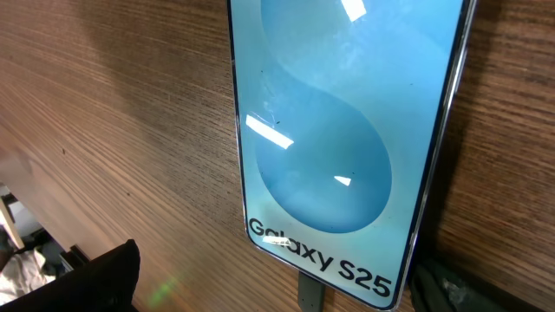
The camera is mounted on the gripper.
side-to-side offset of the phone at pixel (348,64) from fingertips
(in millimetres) 19 mm to the right
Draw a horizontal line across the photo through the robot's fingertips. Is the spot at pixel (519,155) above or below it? above
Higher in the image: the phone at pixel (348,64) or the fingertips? the phone at pixel (348,64)
